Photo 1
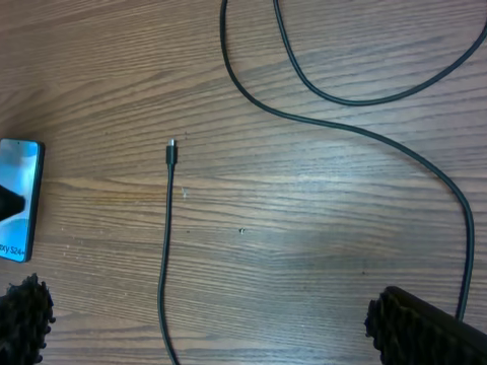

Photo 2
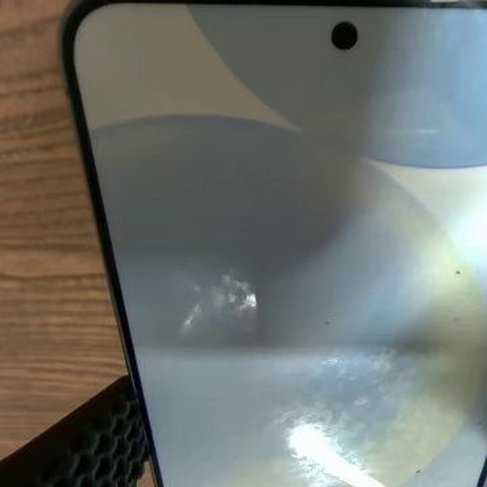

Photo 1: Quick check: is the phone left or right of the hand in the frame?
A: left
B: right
A
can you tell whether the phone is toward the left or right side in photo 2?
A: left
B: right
B
